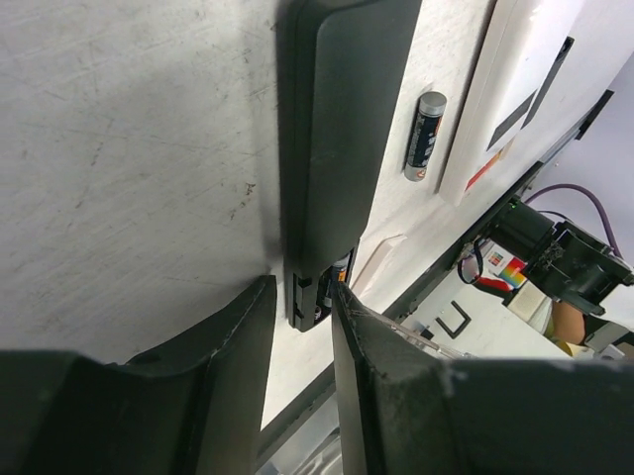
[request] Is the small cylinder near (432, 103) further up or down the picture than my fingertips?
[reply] up
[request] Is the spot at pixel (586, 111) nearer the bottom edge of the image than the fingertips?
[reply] no
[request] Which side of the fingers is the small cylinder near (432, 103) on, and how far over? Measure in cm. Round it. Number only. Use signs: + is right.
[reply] 5
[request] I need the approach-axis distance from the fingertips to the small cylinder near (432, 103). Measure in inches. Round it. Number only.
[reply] 2
